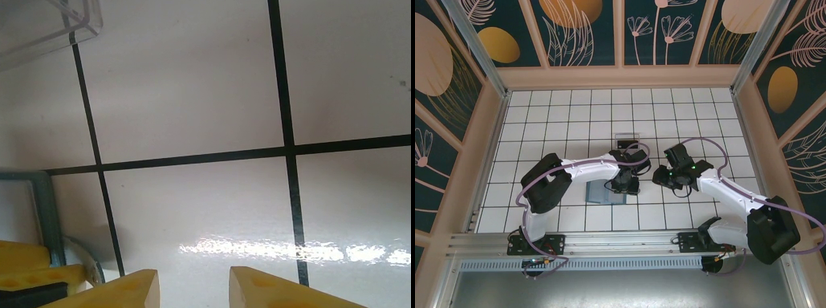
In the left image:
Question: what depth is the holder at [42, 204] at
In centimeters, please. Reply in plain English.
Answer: 18.4 centimeters.

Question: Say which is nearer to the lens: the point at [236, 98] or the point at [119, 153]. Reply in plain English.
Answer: Pretty sure it's the point at [236, 98].

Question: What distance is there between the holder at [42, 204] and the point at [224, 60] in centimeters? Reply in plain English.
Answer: Close to 13.6 centimeters.

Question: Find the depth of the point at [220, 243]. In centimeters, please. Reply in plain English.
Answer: Looks like 14.9 centimeters.

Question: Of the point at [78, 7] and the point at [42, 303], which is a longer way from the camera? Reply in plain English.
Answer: The point at [78, 7], it's more distant.

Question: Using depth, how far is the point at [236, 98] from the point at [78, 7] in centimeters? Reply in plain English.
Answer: Just about 9.1 centimeters.

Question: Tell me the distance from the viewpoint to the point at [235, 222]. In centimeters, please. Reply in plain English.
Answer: Around 14.5 centimeters.

